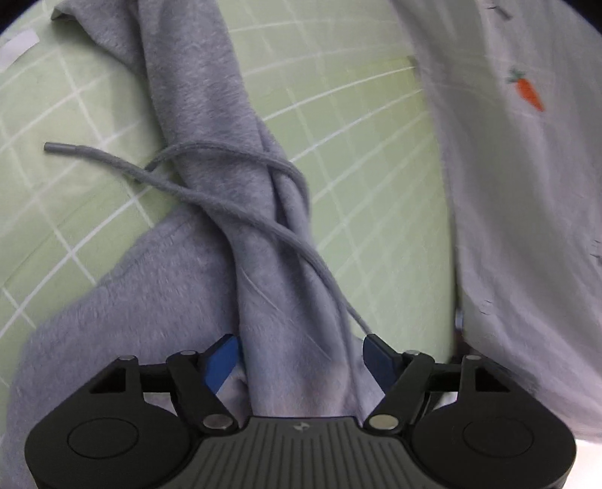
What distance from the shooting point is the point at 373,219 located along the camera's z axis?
0.289 meters

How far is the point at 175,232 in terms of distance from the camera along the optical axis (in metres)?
0.149

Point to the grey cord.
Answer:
(218, 205)

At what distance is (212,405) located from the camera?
6.4cm

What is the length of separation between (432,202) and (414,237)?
83mm

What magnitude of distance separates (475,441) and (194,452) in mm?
62

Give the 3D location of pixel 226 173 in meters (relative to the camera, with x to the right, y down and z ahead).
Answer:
(-0.041, -0.050, 0.142)

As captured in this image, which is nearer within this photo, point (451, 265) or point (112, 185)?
point (112, 185)

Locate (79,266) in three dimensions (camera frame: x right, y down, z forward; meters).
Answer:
(-0.119, 0.001, 0.115)

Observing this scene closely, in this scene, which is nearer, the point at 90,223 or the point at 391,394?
the point at 391,394

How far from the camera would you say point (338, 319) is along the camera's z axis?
0.168m

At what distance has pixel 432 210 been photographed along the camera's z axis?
40.6cm

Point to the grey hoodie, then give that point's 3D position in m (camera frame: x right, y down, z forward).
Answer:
(241, 195), at (-0.033, -0.038, 0.147)

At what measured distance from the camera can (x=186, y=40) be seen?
102 millimetres

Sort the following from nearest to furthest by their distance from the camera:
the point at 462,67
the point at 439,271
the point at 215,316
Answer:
1. the point at 215,316
2. the point at 462,67
3. the point at 439,271

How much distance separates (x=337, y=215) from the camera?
24.9 cm

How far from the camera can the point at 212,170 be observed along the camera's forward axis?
0.459 feet

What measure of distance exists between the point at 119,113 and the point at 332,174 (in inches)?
6.97

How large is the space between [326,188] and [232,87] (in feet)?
0.416
